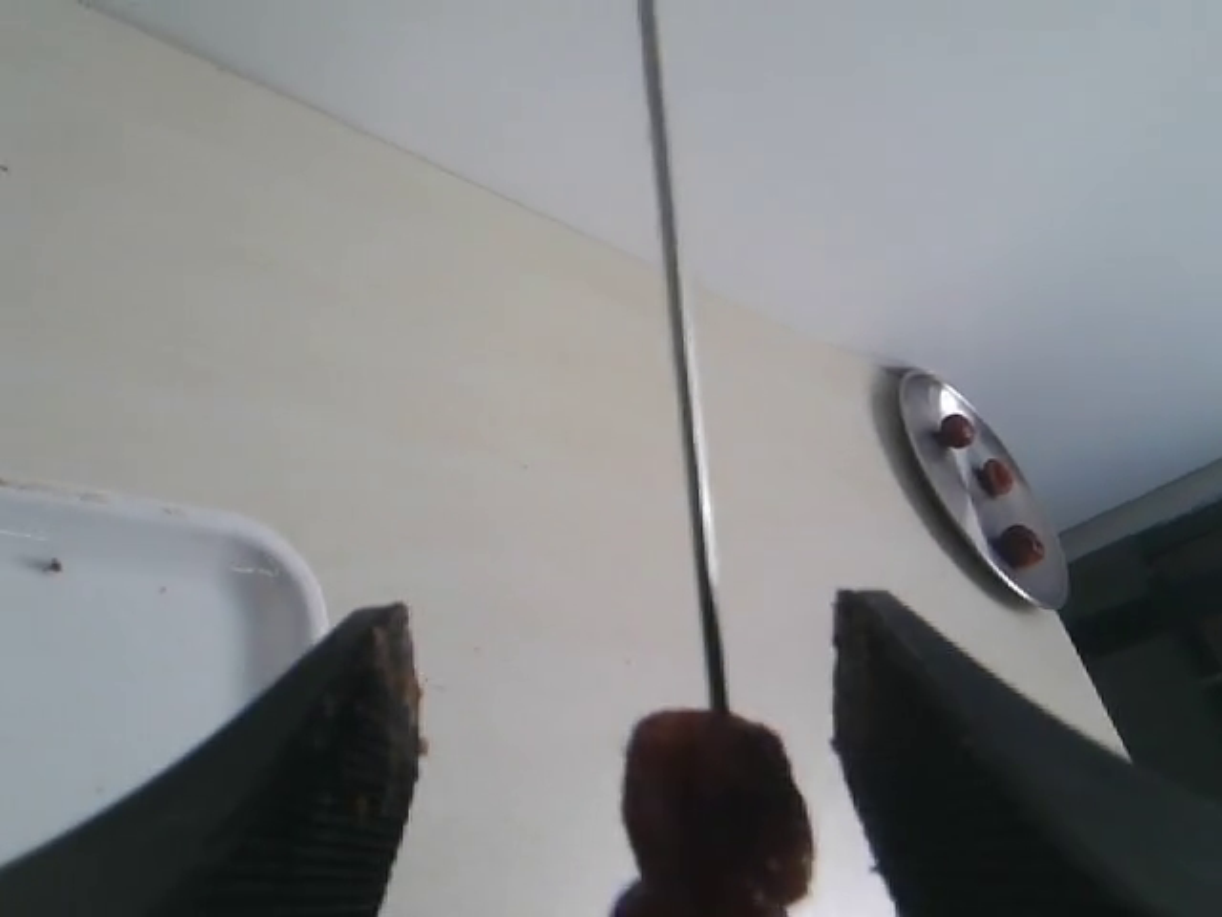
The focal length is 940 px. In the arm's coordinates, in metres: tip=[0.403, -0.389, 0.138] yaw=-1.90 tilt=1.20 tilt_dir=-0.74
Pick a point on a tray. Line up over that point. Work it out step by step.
Tray: pixel (149, 616)
Spot straight below the gripper: (76, 877)
Error right in the image ≈ -0.002 m
Error up in the image ≈ 0.064 m
Image right, in the arm's axes = (cos(yaw), sin(yaw)) = (cos(-1.90), sin(-1.90)) = (-0.323, -0.946)
Image up, in the arm's axes = (-sin(yaw), cos(yaw)) = (0.946, -0.323)
Move = error right × image right + error up × image up = -0.002 × (-0.323, -0.946) + 0.064 × (0.946, -0.323) = (0.061, -0.019) m
Target = tip + move = (0.403, -0.389) + (0.061, -0.019) = (0.464, -0.408) m
Distance to move = √(0.061² + (-0.019)²) = 0.064 m
Lined up already (within 0.02 m)? 0.064 ≥ 0.02, so no
